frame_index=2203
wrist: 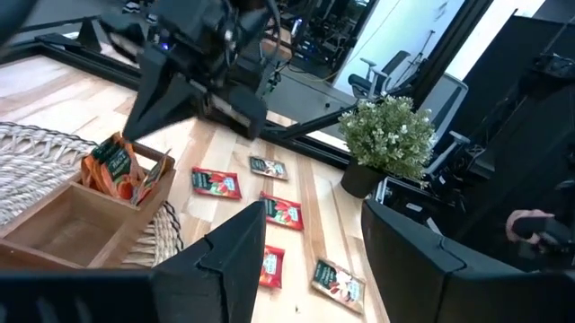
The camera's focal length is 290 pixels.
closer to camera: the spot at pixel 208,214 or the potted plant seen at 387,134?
the spot at pixel 208,214
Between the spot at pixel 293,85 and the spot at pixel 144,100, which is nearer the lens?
the spot at pixel 144,100
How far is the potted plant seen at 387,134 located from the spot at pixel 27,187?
519 millimeters
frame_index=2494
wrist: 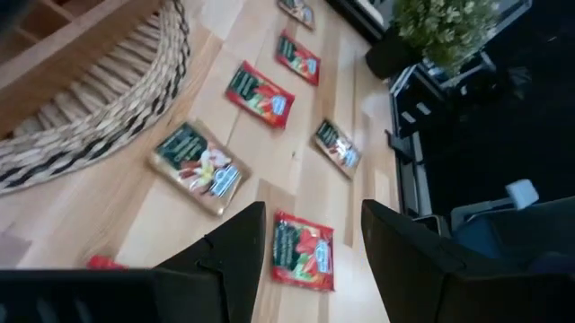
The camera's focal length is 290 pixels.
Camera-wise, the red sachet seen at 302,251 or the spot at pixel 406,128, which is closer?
the red sachet seen at 302,251
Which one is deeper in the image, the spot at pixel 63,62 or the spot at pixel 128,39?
the spot at pixel 128,39
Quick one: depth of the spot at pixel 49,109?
195 millimeters
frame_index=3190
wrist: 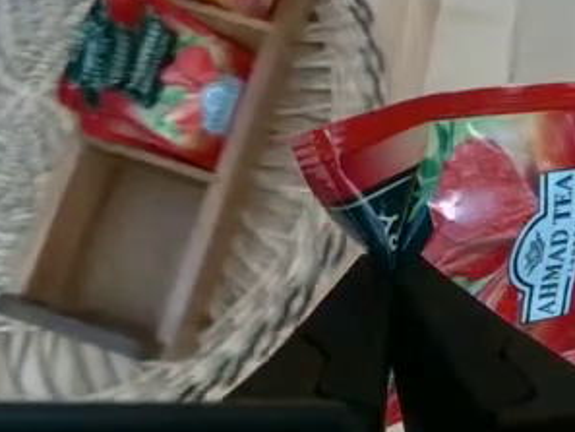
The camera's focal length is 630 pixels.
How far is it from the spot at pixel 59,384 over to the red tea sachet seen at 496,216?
273 millimeters
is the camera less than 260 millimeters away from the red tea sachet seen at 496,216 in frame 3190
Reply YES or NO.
YES
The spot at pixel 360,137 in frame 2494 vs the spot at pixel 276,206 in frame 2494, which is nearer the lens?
the spot at pixel 276,206 in frame 2494
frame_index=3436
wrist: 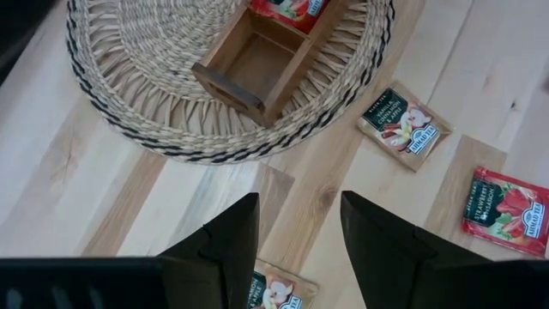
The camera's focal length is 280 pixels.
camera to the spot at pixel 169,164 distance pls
294 millimeters
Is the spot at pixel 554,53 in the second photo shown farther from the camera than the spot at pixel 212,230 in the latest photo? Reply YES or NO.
YES
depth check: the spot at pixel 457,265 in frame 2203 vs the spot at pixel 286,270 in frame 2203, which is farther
the spot at pixel 286,270 in frame 2203
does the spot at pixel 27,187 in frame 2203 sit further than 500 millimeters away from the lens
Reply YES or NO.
NO
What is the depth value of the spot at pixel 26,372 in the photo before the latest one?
329 millimeters
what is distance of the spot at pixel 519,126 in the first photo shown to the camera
641 millimeters
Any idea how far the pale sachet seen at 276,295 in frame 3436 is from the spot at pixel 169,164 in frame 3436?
171 millimeters
